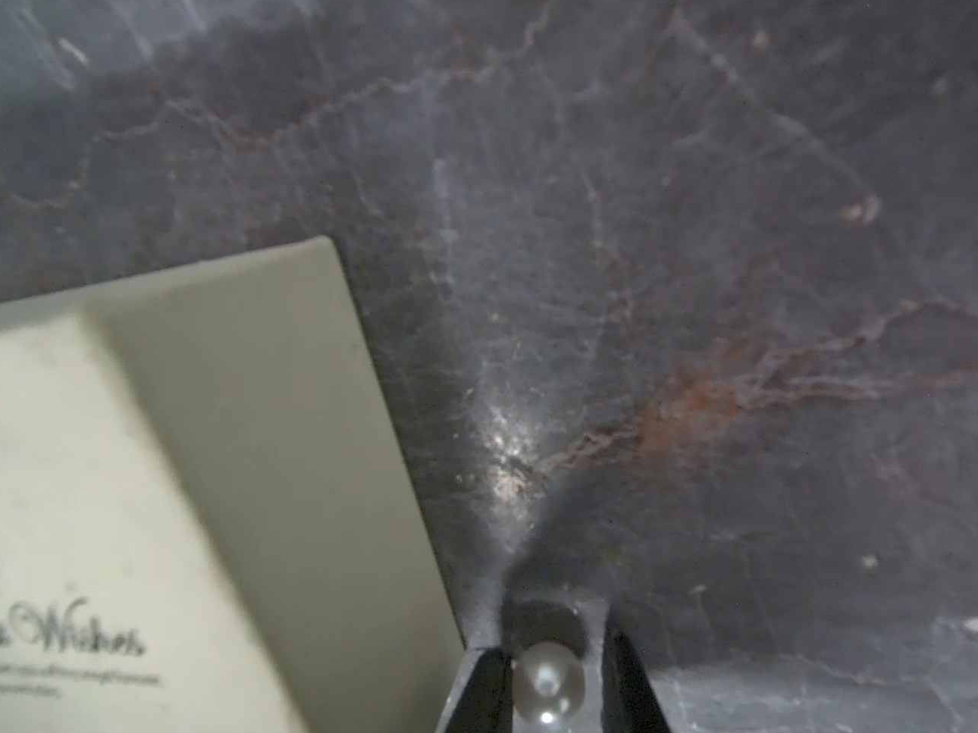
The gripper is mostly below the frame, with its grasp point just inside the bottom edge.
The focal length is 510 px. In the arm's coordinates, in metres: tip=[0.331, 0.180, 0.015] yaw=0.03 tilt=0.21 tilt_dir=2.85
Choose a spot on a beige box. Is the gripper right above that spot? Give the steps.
Beige box: at (137, 584)
Going straight down, the gripper lands at: (551, 692)
Gap right in the picture ≈ -0.042 m
Gap up in the picture ≈ 0.042 m
Picture right, in the arm's axes = (cos(yaw), sin(yaw)) = (cos(0.03), sin(0.03)) = (1.000, 0.030)
Picture up, in the arm's axes = (-sin(yaw), cos(yaw)) = (-0.030, 1.000)
Move = gap right × picture right + gap up × picture up = -0.042 × (1.000, 0.030) + 0.042 × (-0.030, 1.000) = (-0.043, 0.041) m
New position = tip + move = (0.331, 0.180) + (-0.043, 0.041) = (0.288, 0.221) m
Length of the move = √((-0.043)² + 0.041²) = 0.059 m
Lined up (within 0.02 m)? 0.059 ≥ 0.02, so no
